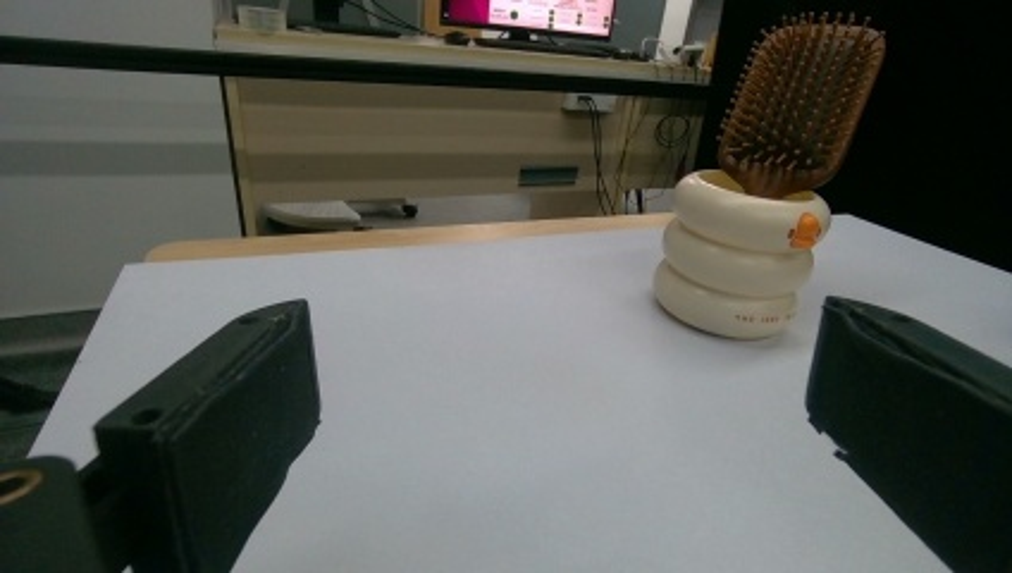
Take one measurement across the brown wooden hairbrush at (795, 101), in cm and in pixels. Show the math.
Actual size ≈ 8.1 cm
Endpoints: (741, 80), (855, 125)
Apparent size = sqrt((855 - 741)^2 + (125 - 80)^2) = 123 px
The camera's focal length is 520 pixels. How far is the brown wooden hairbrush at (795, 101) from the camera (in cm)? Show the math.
Distance from the camera = focal length * actual size / apparent size = 520 * 8.1 / 123 = 34.2 cm
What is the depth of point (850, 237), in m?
0.599
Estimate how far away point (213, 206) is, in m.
1.301
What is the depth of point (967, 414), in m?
0.062
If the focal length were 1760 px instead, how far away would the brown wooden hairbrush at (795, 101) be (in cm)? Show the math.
Distance from the camera = focal length * actual size / apparent size = 1760 * 8.1 / 123 = 115.9 cm
